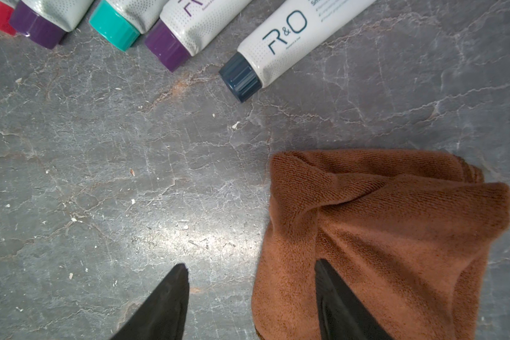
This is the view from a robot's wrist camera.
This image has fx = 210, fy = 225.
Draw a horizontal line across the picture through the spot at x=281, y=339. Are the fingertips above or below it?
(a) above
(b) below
a
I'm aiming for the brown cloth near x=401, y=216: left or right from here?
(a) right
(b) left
a
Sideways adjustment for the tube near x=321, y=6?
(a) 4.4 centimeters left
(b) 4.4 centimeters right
b
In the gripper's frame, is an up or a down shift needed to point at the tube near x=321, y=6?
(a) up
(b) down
a
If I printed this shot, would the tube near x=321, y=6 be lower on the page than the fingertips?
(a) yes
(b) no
b
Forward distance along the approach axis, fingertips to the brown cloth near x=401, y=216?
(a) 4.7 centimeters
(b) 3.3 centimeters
a
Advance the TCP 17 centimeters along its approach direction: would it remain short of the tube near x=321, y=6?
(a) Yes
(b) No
b
